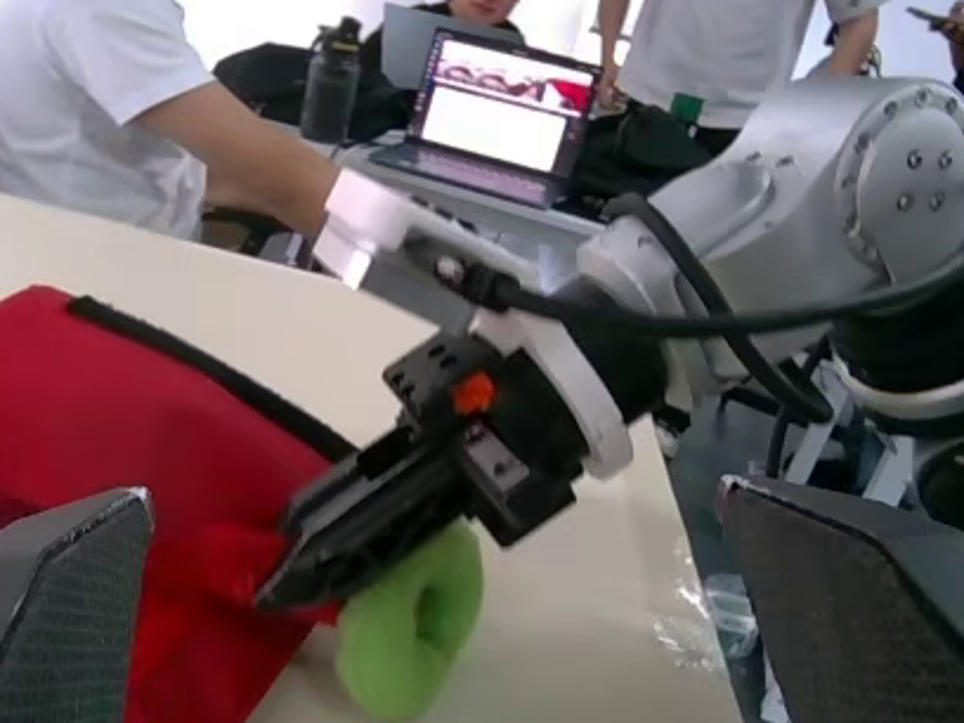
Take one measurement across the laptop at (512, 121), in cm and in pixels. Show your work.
Actual span ≈ 25.6 cm
Endpoints: (420, 97), (582, 140)
Span in the image = sqrt((582 - 420)^2 + (140 - 97)^2) = 168 px
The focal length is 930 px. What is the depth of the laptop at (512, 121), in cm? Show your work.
Depth = focal length * actual span / span in the image = 930 * 25.6 / 168 = 141.7 cm
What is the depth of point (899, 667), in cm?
7.1
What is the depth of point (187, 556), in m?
0.29
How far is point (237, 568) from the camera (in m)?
0.29
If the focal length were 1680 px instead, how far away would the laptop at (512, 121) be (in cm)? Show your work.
Depth = focal length * actual span / span in the image = 1680 * 25.6 / 168 = 256.0 cm
